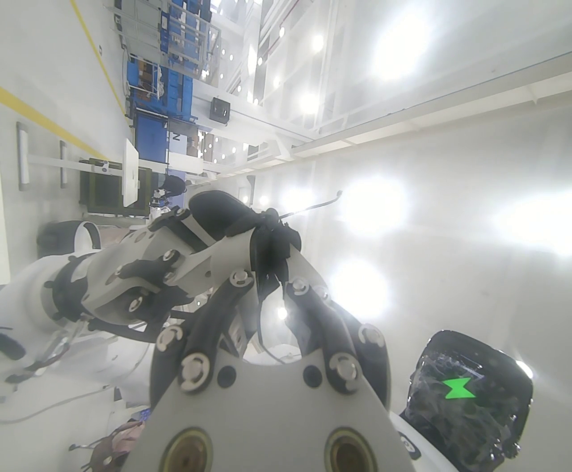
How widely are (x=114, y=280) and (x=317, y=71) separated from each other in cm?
623.8

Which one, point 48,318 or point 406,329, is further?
point 406,329

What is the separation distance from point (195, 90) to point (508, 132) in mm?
6135

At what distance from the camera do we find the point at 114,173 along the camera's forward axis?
178.7 centimetres

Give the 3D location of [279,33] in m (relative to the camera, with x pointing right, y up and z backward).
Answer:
(0.118, 5.336, -5.289)

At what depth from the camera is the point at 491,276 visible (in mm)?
2752

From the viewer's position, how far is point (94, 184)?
99.53 inches

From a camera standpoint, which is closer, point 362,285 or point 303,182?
point 362,285

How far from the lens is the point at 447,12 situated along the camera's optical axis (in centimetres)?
309.8

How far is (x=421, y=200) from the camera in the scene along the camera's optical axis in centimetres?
337.6

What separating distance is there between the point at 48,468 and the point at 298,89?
739.4 centimetres

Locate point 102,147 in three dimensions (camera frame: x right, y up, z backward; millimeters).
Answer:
(-2792, 1406, -3216)

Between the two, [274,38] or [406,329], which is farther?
[274,38]

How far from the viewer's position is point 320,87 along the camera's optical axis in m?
4.787

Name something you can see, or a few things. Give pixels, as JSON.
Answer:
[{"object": "zip tie", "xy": [308, 206]}]

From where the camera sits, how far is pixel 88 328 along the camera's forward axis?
15.8 centimetres

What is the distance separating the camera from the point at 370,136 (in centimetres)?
395.5

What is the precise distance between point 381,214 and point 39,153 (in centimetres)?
462.5
